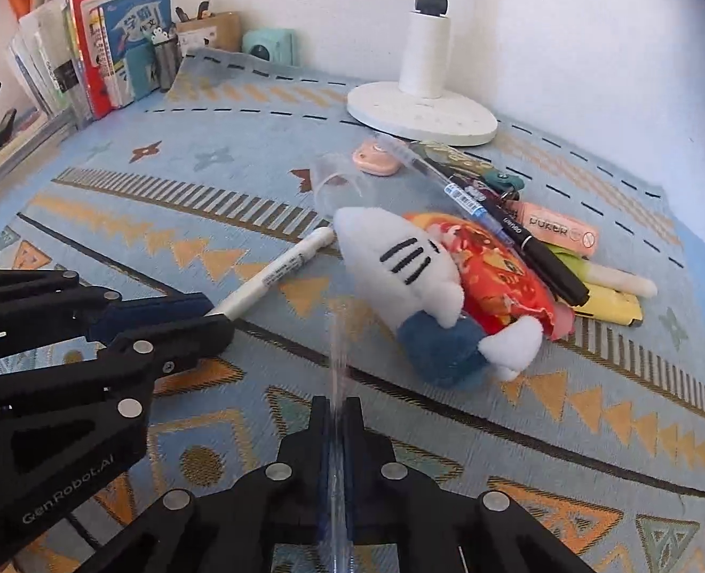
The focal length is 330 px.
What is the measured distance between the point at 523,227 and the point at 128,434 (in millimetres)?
199

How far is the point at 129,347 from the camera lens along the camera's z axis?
0.09 metres

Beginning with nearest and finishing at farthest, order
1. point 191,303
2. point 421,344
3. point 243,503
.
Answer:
point 243,503 → point 421,344 → point 191,303

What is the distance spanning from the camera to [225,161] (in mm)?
244

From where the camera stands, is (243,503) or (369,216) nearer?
(243,503)

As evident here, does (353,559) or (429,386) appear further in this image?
(429,386)

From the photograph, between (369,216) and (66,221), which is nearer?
(369,216)

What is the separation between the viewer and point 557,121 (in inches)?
12.45

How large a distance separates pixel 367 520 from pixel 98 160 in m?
0.41

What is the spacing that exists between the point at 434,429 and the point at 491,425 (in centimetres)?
2.6

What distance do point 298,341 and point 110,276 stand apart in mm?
133

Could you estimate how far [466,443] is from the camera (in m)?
0.12

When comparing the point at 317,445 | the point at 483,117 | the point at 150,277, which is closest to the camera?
the point at 317,445

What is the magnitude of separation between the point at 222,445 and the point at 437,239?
0.420 ft

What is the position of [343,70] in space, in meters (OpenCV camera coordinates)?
(-0.008, -0.306, 0.391)

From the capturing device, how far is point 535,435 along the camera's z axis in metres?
0.12

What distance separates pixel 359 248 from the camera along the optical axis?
0.12 m

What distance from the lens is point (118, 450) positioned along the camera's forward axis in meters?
0.06

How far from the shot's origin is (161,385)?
0.13 meters

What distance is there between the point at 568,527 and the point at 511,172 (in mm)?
267

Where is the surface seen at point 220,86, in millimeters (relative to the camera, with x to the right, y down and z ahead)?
(-186, -300, 391)

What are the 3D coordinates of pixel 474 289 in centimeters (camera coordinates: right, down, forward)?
(4.7, 0.1, 12.2)

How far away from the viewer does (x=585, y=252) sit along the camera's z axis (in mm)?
165
